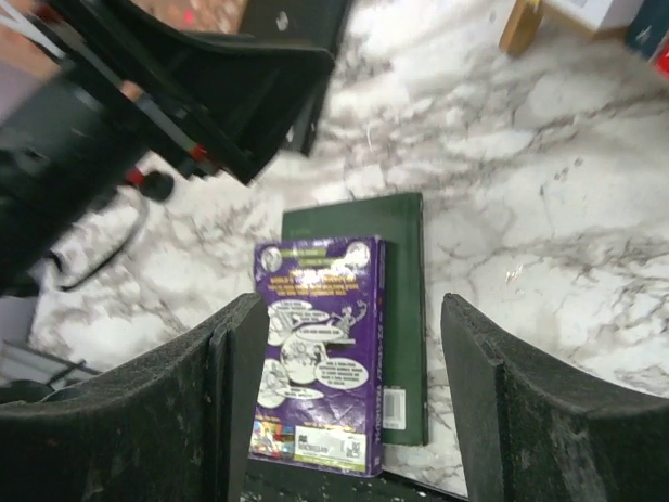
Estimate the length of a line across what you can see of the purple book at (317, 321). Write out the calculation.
Actual span ≈ 19.5 cm
Endpoints: (315, 469), (319, 240)
Apparent span = √((319 - 315)² + (469 - 240)²) = 229 px
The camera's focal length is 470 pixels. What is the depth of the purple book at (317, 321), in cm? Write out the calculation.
Distance from the camera = focal length · actual span / apparent span = 470 · 19.5 / 229 = 40.0 cm
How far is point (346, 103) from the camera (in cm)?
49.5
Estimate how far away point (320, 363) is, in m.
0.41
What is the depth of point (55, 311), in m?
0.68
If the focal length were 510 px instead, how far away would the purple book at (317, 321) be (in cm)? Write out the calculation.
Distance from the camera = focal length · actual span / apparent span = 510 · 19.5 / 229 = 43.4 cm
